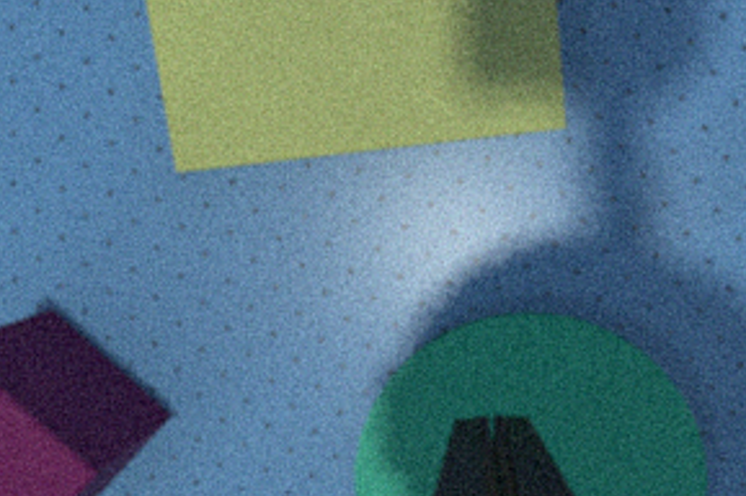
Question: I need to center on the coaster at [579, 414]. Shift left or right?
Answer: Right, as far as I can tell.

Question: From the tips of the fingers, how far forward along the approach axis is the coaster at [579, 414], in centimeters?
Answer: 2.9 centimeters or so.

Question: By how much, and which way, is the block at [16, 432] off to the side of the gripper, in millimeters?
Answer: I'd say 102 millimeters left.

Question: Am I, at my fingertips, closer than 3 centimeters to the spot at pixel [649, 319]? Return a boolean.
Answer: false

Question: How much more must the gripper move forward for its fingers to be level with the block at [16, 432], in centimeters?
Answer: 0.5 centimeters from the fingertips.

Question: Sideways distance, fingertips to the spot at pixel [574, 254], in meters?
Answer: Best guess: 0.023 meters right.

